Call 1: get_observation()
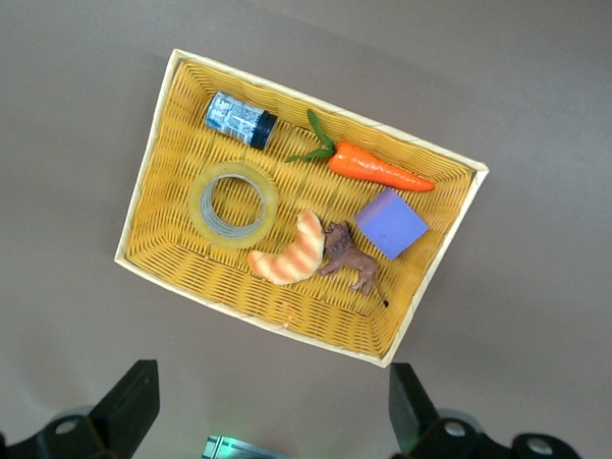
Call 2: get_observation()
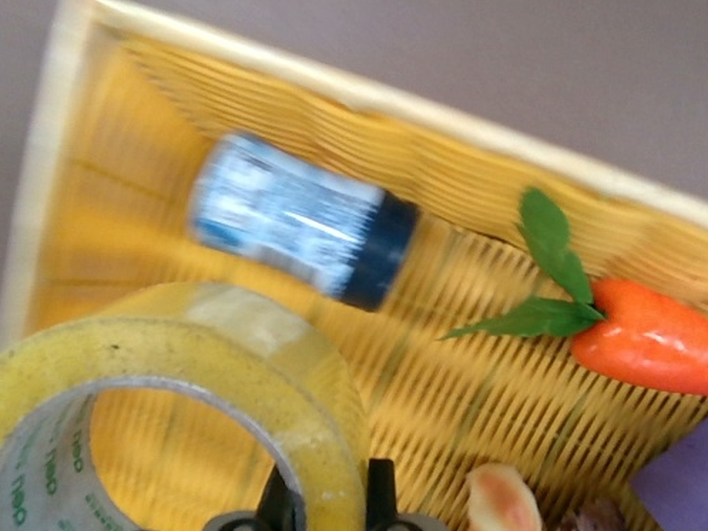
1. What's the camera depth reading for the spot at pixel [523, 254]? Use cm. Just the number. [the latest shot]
24.6
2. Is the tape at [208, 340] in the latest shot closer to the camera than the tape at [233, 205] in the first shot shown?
Yes.
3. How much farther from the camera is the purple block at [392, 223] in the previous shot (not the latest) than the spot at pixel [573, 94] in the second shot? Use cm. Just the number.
23.8
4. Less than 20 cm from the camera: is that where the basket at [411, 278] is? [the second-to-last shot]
No.
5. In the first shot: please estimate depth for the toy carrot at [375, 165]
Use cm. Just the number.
49.2
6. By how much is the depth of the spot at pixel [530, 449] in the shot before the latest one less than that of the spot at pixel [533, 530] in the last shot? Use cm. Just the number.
13.9
